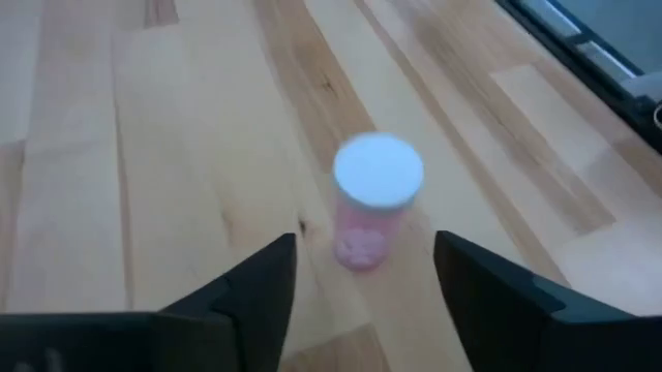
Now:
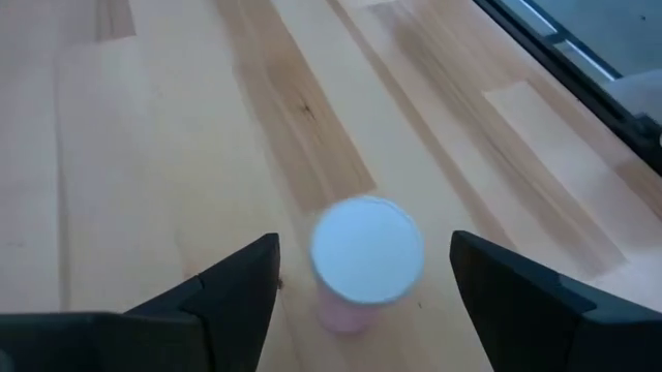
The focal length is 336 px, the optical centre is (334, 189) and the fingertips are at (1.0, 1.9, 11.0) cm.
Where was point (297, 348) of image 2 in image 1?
[322, 293]
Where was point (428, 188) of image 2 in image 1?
[437, 156]
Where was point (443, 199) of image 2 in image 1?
[450, 166]
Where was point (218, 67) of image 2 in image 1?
[251, 51]
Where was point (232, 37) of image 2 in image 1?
[263, 26]
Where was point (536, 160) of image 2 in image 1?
[538, 135]
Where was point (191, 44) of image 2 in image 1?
[227, 31]
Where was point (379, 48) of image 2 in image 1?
[397, 37]
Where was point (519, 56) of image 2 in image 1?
[531, 46]
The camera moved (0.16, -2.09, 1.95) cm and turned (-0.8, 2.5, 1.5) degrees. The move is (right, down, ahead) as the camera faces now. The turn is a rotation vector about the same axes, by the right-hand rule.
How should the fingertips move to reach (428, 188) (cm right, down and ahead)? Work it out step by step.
Same point in image 1: (437, 156)
Lens distortion: small
With the camera's turn undone = (437, 156) rotated by (0.8, -2.5, -1.5) degrees = (420, 149)
Parallax in y = 149 - 188 = -39 px
Pixels from centre = 149 - 189 = -40 px
Depth = (focal length × move down - pixels from centre × move ahead) / parallax = (336 × (-2.09) - (-40) × 1.95) / (-39) = (-702.24 - (-78)) / (-39) = -624.24 / (-39) = 16.0 cm
Right of the camera = (x - centre x) × depth / focal length = (428 - 334) × 16.0 / 336 = 4.5 cm
Down from the camera = (y - centre y) × depth / focal length = (188 - 189) × 16.0 / 336 = 0.0 cm
From the fingertips = (right, down, depth) - fingertips = (4.5, 0.0, 16.0) - (1.0, 1.9, 11.0) = (3.5, -1.9, 5.0) cm
Would the fingertips close on that exact spot? no
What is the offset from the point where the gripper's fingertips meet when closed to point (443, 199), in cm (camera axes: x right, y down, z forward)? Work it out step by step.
Same point in image 1: (450, 166)
Lens distortion: small
With the camera's turn undone = (450, 166) rotated by (0.8, -2.5, -1.5) degrees = (433, 159)
Parallax in y = 159 - 199 = -40 px
Pixels from centre = 159 - 189 = -30 px
Depth = (focal length × move down - pixels from centre × move ahead) / parallax = (336 × (-2.09) - (-30) × 1.95) / (-40) = (-702.24 - (-58.5)) / (-40) = -643.74 / (-40) = 16.1 cm
Right of the camera = (x - centre x) × depth / focal length = (443 - 334) × 16.1 / 336 = 5.2 cm
Down from the camera = (y - centre y) × depth / focal length = (199 - 189) × 16.1 / 336 = 0.5 cm
From the fingertips = (right, down, depth) - fingertips = (5.2, 0.5, 16.1) - (1.0, 1.9, 11.0) = (4.2, -1.4, 5.1) cm
Would the fingertips close on that exact spot? no
